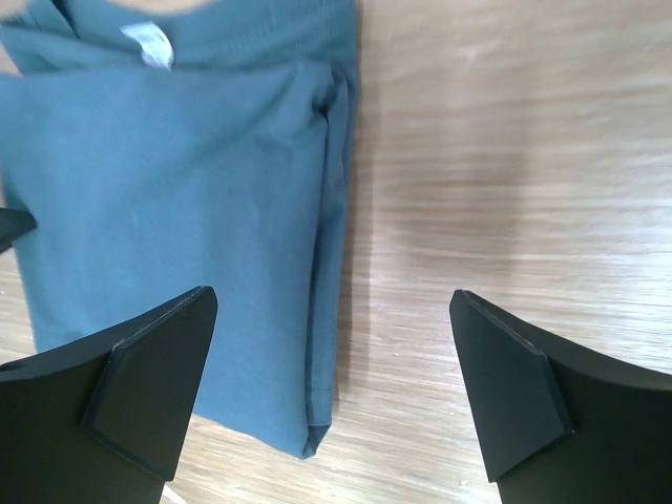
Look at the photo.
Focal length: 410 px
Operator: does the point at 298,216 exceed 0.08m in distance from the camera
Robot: yes
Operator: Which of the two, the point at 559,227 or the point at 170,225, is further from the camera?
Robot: point at 170,225
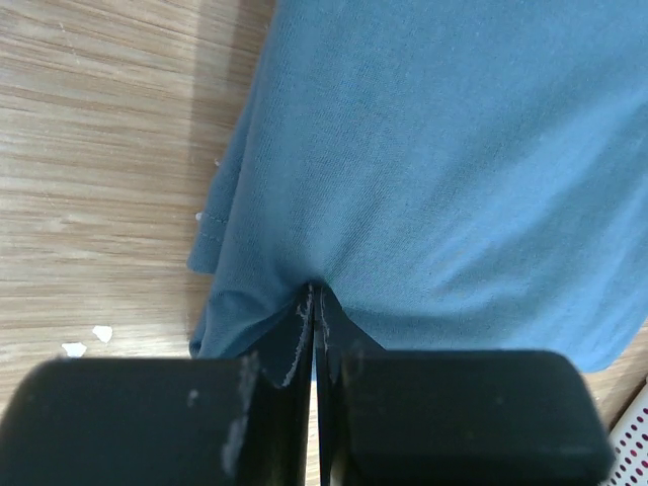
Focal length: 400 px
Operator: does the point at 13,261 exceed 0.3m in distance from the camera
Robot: no
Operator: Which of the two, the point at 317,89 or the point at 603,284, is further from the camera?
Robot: point at 603,284
